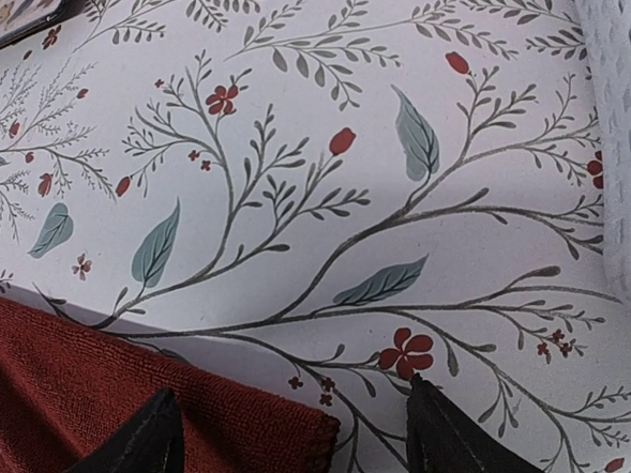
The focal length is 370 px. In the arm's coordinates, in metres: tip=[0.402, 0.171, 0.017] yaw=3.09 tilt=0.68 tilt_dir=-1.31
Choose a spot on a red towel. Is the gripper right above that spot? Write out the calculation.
Red towel: pixel (42, 386)
Going straight down, the gripper lands at: (298, 399)
Offset right in the image ≈ -0.109 m
Offset up in the image ≈ -0.012 m, after correcting for the viewing angle (in raw pixels, the point is above the landing spot)
Image right, in the arm's axes = (cos(yaw), sin(yaw)) = (cos(3.09), sin(3.09)) = (-0.999, 0.052)
Image up, in the arm's axes = (-sin(yaw), cos(yaw)) = (-0.052, -0.999)
Move = offset right * image right + offset up * image up = -0.109 * (-0.999, 0.052) + (-0.012) * (-0.052, -0.999) = (0.110, 0.006) m
New position = tip + move = (0.402, 0.171) + (0.110, 0.006) = (0.512, 0.177) m
Length of the move = sqrt(0.110^2 + 0.006^2) = 0.110 m
Lined up (within 0.02 m)? 0.110 >= 0.02, so no
